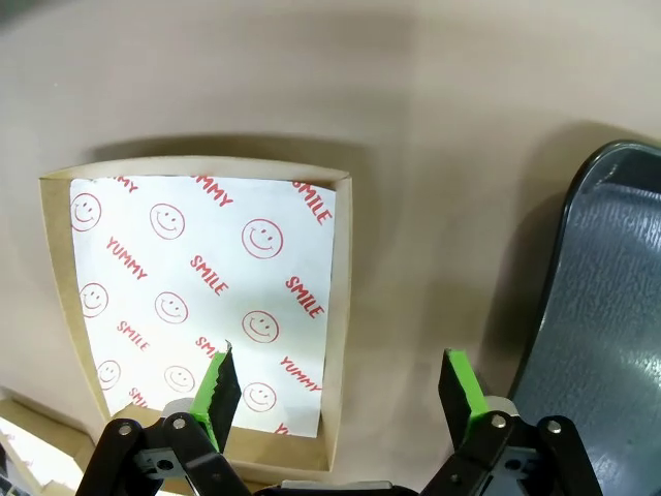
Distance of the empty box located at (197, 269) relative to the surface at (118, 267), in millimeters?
44
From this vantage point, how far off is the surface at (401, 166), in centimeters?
14
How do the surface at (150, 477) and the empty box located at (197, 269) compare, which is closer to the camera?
surface at (150, 477)
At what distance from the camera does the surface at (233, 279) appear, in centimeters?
17
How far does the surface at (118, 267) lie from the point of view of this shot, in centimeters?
17
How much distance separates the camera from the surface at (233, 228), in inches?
6
